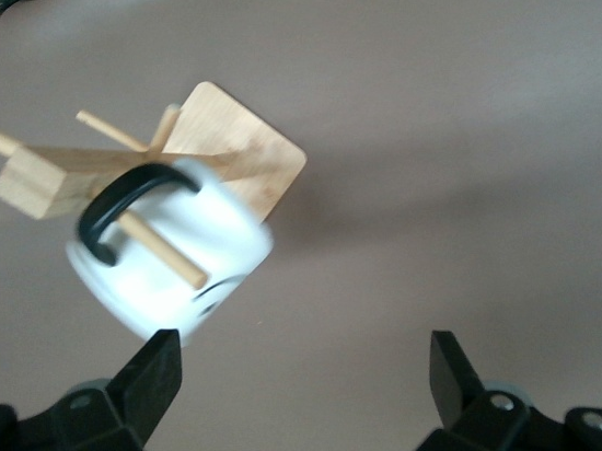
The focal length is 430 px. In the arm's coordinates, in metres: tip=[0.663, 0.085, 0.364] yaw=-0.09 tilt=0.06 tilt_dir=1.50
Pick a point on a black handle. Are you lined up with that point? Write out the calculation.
Black handle: at (148, 176)
Where the gripper would land: (325, 233)
Gap right in the image ≈ -0.082 m
Gap up in the image ≈ 0.071 m
Image right, in the arm's axes = (cos(yaw), sin(yaw)) = (cos(-0.09), sin(-0.09)) = (0.996, -0.090)
Image up, in the arm's axes = (-sin(yaw), cos(yaw)) = (0.090, 0.996)
Move = gap right · image right + gap up · image up = -0.082 · (0.996, -0.090) + 0.071 · (0.090, 0.996) = (-0.075, 0.078) m
New position = tip + move = (0.663, 0.085) + (-0.075, 0.078) = (0.588, 0.163) m
Distance to move = √((-0.075)² + 0.078²) = 0.108 m
Lined up (within 0.02 m)? 0.108 ≥ 0.02, so no
